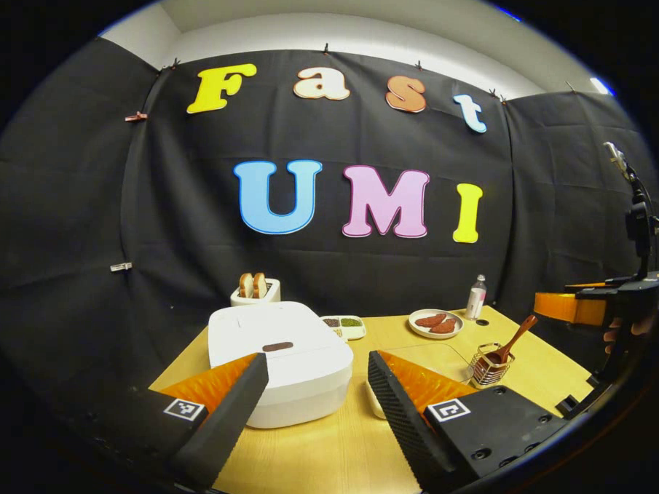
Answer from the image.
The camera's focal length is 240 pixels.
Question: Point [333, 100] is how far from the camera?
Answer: About 0.767 meters.

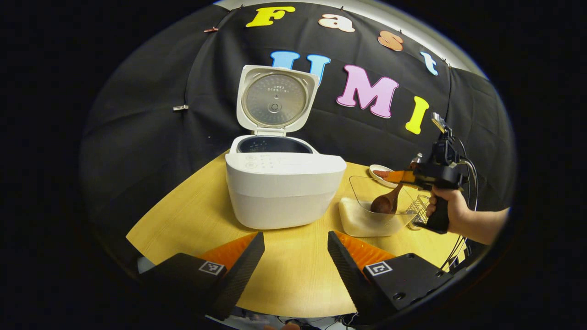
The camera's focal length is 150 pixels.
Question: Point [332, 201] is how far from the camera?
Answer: About 0.445 meters.

